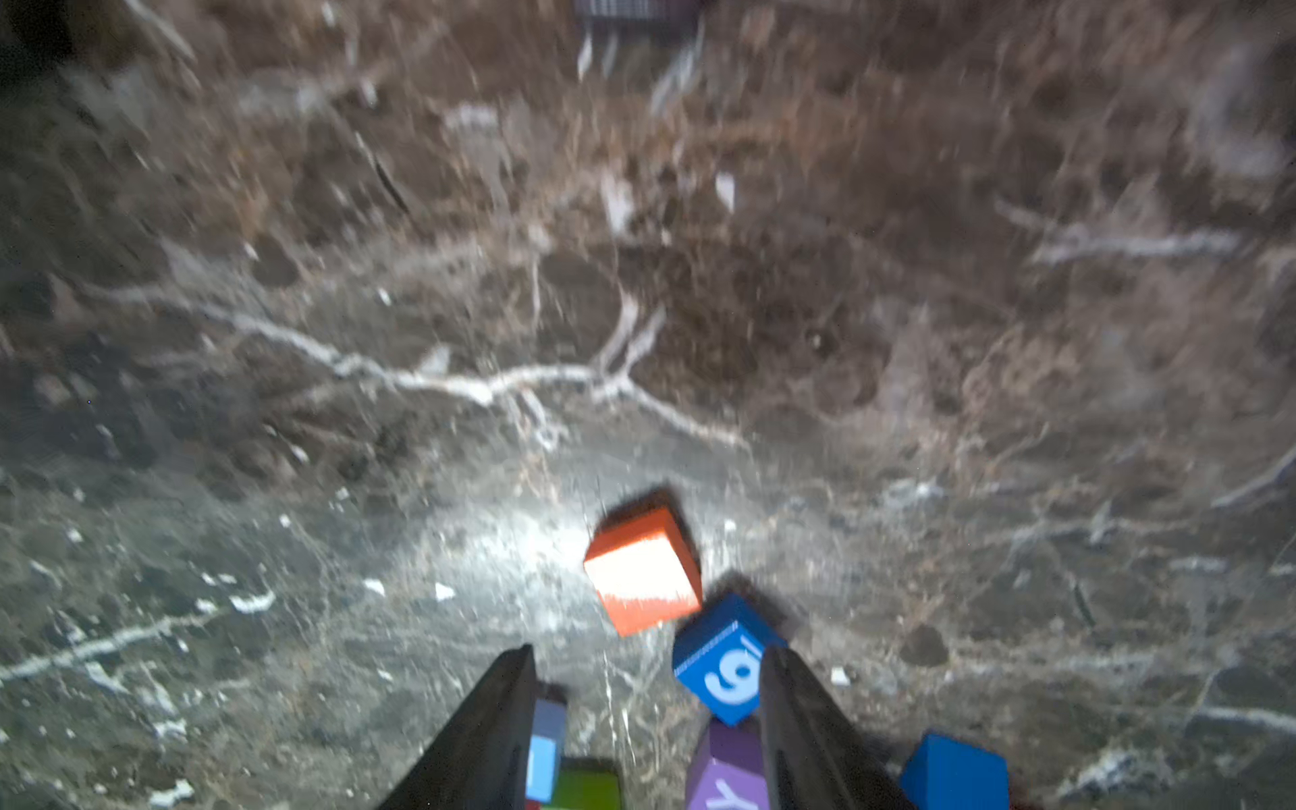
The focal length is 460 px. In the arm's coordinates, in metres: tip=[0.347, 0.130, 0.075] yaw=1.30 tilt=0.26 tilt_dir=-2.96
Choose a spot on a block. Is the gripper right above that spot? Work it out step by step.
Block: pixel (641, 566)
Where the gripper would land: (663, 552)
Offset right in the picture ≈ -0.007 m
Offset up in the picture ≈ -0.005 m
Picture right, in the arm's axes = (cos(yaw), sin(yaw)) = (cos(1.30), sin(1.30)) = (0.267, 0.964)
Picture up, in the arm's axes = (-sin(yaw), cos(yaw)) = (-0.964, 0.267)
Move = offset right × picture right + offset up × picture up = -0.007 × (0.267, 0.964) + (-0.005) × (-0.964, 0.267) = (0.003, -0.008) m
Target = tip + move = (0.347, 0.130) + (0.003, -0.008) = (0.350, 0.122) m
Distance to move = √(0.003² + (-0.008)²) = 0.009 m
Lined up (within 0.02 m)? 0.009 < 0.02, so yes
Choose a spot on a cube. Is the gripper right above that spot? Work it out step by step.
Cube: pixel (956, 774)
Where the gripper would land: (663, 552)
Offset right in the picture ≈ 0.104 m
Offset up in the picture ≈ -0.080 m
Picture right, in the arm's axes = (cos(yaw), sin(yaw)) = (cos(1.30), sin(1.30)) = (0.267, 0.964)
Picture up, in the arm's axes = (-sin(yaw), cos(yaw)) = (-0.964, 0.267)
Move = offset right × picture right + offset up × picture up = 0.104 × (0.267, 0.964) + (-0.080) × (-0.964, 0.267) = (0.105, 0.079) m
Target = tip + move = (0.347, 0.130) + (0.105, 0.079) = (0.452, 0.209) m
Distance to move = √(0.105² + 0.079²) = 0.131 m
Lined up (within 0.02 m)? 0.131 ≥ 0.02, so no
